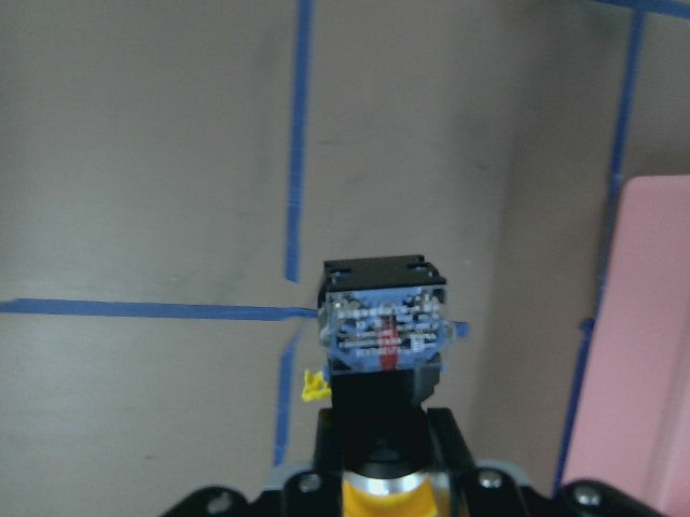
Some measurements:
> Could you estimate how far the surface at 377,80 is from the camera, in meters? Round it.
0.33 m
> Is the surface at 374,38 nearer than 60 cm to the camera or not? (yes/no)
yes
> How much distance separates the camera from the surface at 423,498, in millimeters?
143 mm
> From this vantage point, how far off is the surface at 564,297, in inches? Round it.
15 in
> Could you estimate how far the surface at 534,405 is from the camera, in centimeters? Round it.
40 cm
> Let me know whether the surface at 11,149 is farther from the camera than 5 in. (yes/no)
yes
